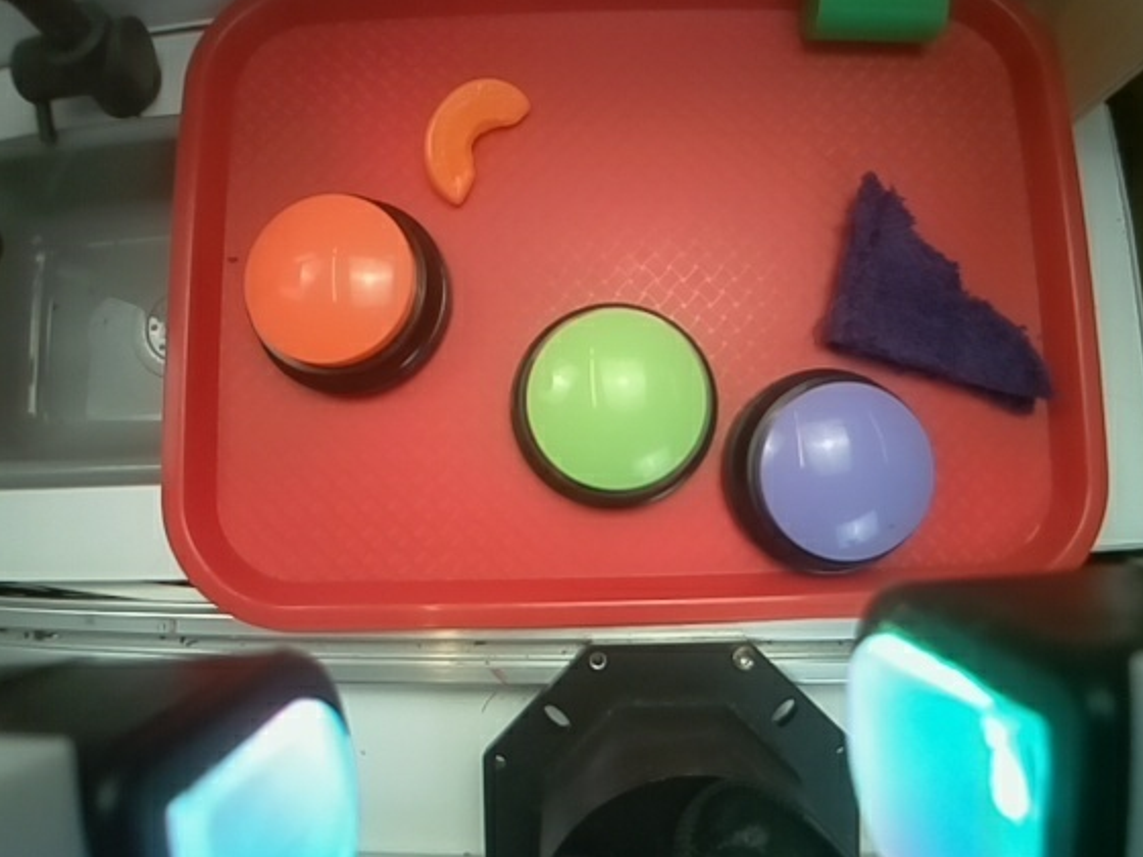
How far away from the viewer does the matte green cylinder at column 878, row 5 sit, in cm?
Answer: 28.8
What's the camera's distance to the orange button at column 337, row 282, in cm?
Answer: 26.0
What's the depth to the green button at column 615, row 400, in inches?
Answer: 10.3
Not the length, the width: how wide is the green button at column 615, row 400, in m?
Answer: 0.079
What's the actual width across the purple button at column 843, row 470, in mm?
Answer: 81
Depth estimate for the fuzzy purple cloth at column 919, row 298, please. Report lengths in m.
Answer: 0.284
